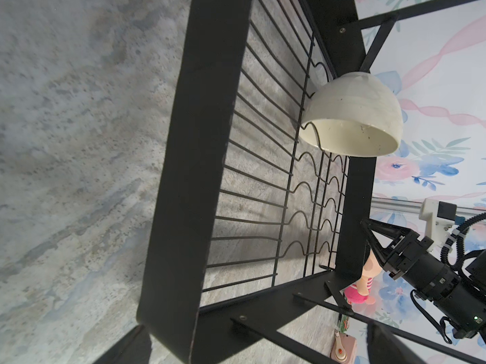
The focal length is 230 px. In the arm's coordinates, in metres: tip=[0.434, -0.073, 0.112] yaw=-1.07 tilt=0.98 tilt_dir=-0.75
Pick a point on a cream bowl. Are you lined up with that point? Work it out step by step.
Cream bowl: pixel (351, 114)
Where the gripper would land if it went straight down: (195, 298)
Gap right in the picture ~ 0.173 m
Gap up in the picture ~ 0.104 m
Picture right, in the arm's axes = (cos(yaw), sin(yaw)) = (cos(-1.07), sin(-1.07)) = (0.480, -0.877)
Picture up, in the arm's axes = (-sin(yaw), cos(yaw)) = (0.877, 0.480)
Move = gap right * picture right + gap up * picture up = 0.173 * (0.480, -0.877) + 0.104 * (0.877, 0.480) = (0.174, -0.102) m
New position = tip + move = (0.434, -0.073) + (0.174, -0.102) = (0.608, -0.175) m
Distance to move = sqrt(0.174**2 + (-0.102)**2) = 0.202 m
Lined up (within 0.02 m)? 0.202 >= 0.02, so no
